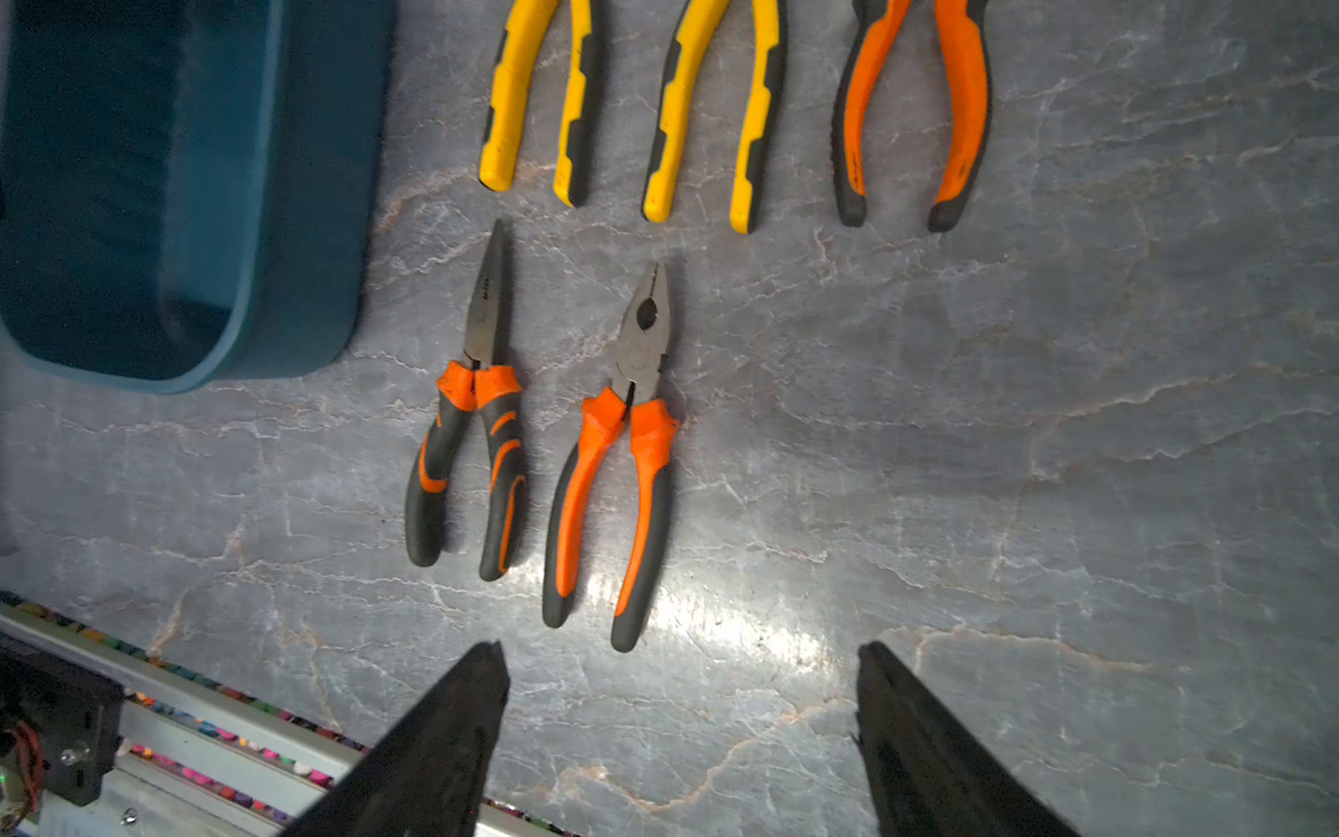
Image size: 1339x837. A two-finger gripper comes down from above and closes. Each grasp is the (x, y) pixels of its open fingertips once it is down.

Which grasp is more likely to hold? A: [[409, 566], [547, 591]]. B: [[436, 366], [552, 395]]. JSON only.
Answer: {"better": "B", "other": "off_balance"}

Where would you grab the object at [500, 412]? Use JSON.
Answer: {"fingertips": [[433, 387], [550, 409]]}

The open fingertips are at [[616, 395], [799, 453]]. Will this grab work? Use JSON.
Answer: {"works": false, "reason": "finger_hits_object"}

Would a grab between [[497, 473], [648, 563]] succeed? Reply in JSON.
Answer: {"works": false, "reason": "finger_hits_object"}

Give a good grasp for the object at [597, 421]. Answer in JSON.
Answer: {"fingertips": [[554, 441], [699, 471]]}

